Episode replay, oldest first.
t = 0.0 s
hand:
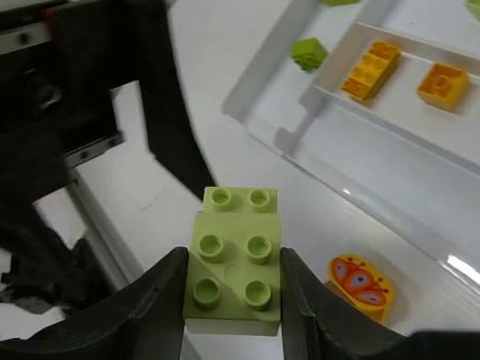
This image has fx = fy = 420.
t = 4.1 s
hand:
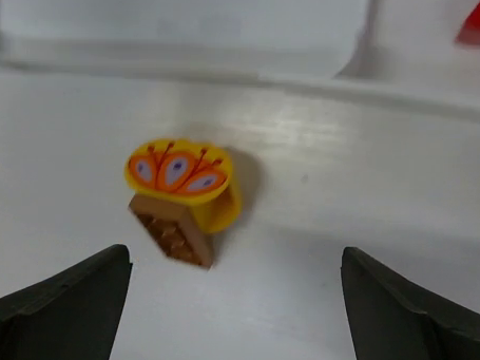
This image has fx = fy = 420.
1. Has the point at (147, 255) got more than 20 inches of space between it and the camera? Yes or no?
no
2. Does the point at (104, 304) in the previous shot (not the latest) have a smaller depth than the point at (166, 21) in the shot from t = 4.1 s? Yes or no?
yes
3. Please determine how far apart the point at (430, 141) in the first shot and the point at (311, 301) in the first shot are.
about 12.5 inches
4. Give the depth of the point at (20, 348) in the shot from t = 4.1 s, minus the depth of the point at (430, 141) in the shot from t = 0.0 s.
-11.1 inches
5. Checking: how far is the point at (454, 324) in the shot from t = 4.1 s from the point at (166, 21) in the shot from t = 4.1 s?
about 9.3 inches
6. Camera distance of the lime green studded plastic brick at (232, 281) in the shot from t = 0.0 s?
about 5.3 inches
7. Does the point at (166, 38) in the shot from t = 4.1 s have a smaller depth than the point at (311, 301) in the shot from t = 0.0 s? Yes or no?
no
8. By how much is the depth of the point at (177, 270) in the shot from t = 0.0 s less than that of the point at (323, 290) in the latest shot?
4.6 inches
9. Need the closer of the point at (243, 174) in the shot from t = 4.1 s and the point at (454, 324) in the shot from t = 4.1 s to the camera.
the point at (454, 324) in the shot from t = 4.1 s
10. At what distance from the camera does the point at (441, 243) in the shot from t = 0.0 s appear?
about 13.6 inches
